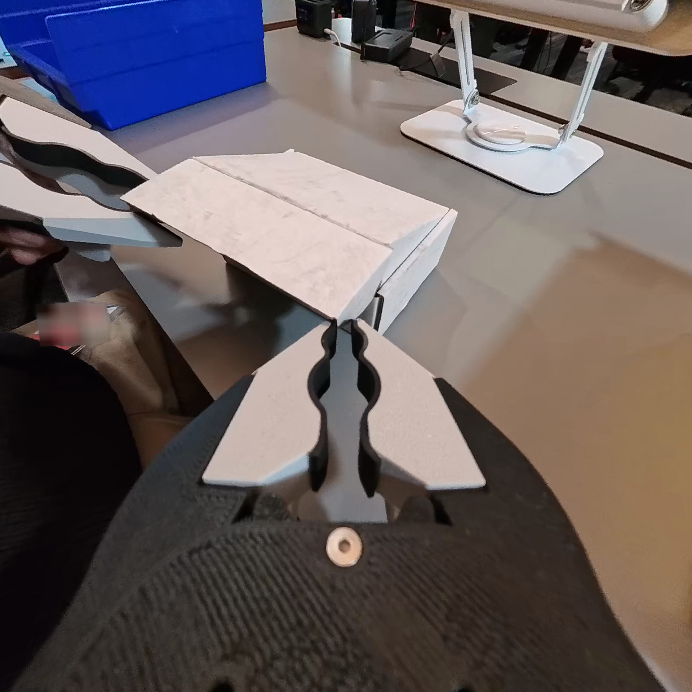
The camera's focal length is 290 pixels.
The front-to-back separation from the surface at x=133, y=524 back to the surface at x=622, y=184 is 278 millimeters.
Of the surface at x=544, y=281 and the surface at x=249, y=652, the shallower in depth is the surface at x=249, y=652.
The surface at x=622, y=184 lies at a distance from the surface at x=249, y=652 of about 499 millimeters.
The direct distance between the surface at x=82, y=53 and the surface at x=31, y=399 works out to 385 millimeters.
The surface at x=82, y=53 is at a depth of 317 millimeters.
The z-distance from the camera to the surface at x=31, y=399 is 193 millimeters.
